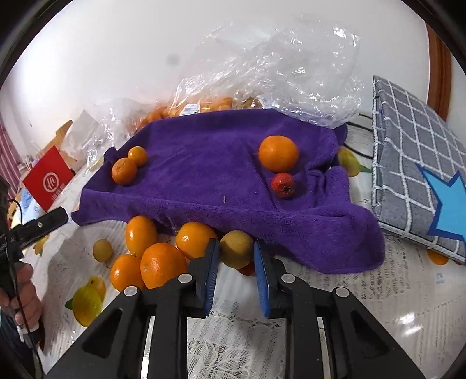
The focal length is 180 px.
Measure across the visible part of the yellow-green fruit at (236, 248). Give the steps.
Physical size ≈ 2.8 cm
Edges: (236, 230), (236, 268)
Apparent size = 268 - 230 = 38 px
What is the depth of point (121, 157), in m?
0.260
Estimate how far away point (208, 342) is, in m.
0.095
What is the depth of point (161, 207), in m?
0.144
